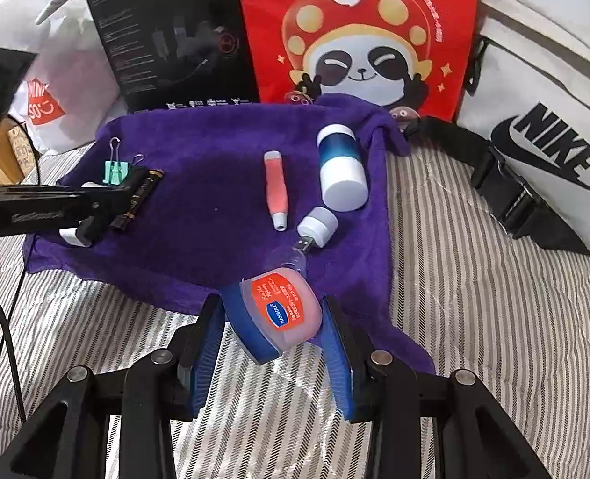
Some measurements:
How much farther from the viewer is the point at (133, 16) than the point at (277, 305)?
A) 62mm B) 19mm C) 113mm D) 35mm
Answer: C
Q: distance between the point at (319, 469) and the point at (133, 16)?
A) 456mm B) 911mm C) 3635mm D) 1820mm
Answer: A
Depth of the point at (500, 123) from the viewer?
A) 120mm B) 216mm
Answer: B
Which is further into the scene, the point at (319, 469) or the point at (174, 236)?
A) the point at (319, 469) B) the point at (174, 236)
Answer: B
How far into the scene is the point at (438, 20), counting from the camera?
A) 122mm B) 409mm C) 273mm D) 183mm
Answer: D
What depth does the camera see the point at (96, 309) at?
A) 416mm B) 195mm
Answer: B
